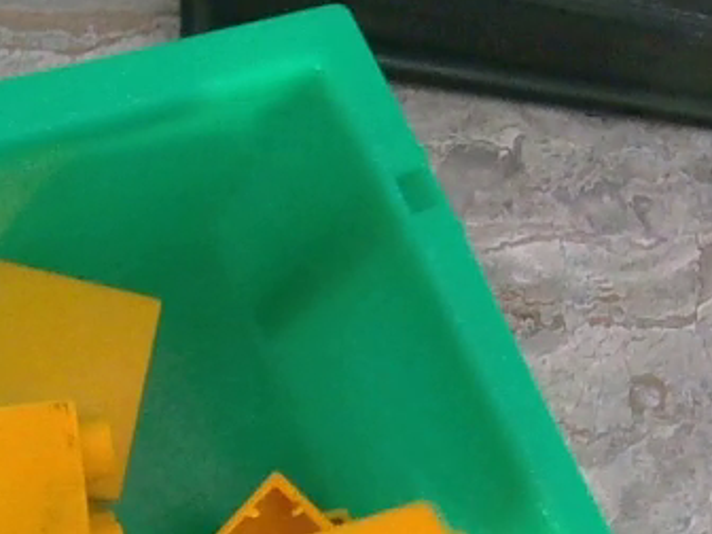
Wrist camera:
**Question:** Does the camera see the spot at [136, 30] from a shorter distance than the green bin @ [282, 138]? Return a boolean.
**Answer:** False

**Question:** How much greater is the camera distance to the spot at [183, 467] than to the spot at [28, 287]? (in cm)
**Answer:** 3.2 cm.

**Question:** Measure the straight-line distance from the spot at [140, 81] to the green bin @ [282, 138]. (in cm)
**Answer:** 3.0 cm.

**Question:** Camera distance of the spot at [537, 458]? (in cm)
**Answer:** 12.6 cm.

